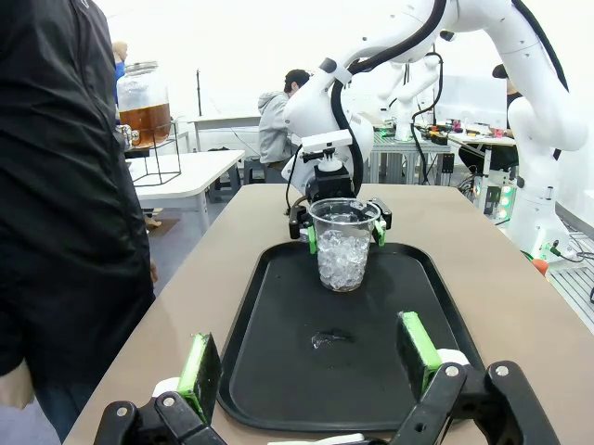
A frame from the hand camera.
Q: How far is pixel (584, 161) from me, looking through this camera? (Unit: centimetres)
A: Maybe 229.6 cm.
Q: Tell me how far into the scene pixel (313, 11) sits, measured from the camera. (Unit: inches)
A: It's 123.9 in away.
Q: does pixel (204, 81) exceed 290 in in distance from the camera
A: Nope.
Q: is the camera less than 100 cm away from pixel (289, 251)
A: Yep.
